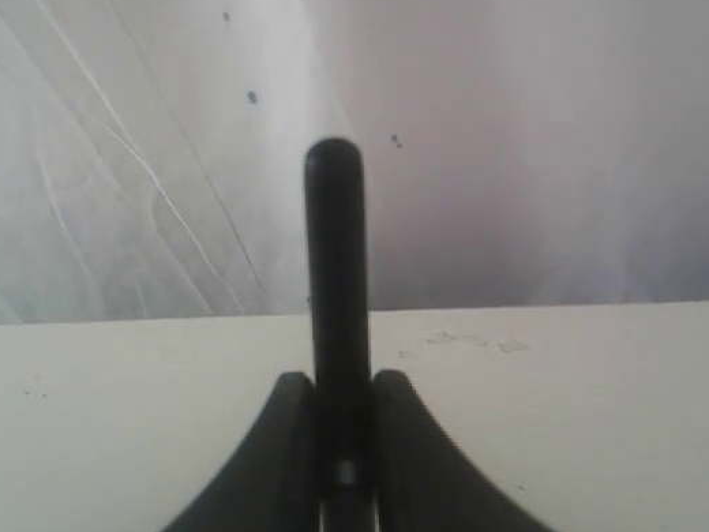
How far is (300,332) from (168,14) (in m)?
0.26

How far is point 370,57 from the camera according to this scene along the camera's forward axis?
46.1cm

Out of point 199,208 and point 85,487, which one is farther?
point 199,208

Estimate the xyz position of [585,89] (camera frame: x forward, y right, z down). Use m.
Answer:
(0.443, 0.150, -0.115)

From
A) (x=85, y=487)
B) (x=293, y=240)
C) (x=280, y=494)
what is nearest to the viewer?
(x=280, y=494)

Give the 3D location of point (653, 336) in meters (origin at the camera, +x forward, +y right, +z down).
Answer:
(0.427, 0.185, 0.043)

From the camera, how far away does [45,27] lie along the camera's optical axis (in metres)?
0.52

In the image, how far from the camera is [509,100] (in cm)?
46.0

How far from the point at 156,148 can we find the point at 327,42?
208mm

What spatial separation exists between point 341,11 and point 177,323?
297mm

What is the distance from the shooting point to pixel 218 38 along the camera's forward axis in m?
0.49

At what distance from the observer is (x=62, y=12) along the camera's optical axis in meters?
0.51

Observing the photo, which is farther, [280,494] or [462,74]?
[462,74]

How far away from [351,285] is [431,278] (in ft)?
1.63

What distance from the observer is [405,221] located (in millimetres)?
558

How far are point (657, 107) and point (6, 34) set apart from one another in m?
0.50

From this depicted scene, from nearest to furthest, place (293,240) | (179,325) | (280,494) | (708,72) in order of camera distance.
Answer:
(280,494) < (708,72) < (179,325) < (293,240)

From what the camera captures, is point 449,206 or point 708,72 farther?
point 449,206

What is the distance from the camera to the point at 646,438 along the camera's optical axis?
0.38m

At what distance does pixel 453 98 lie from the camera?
467mm

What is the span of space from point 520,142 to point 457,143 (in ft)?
0.14

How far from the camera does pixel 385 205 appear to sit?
0.55 meters

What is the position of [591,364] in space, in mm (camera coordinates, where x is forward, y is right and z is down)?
(426, 146, 61)
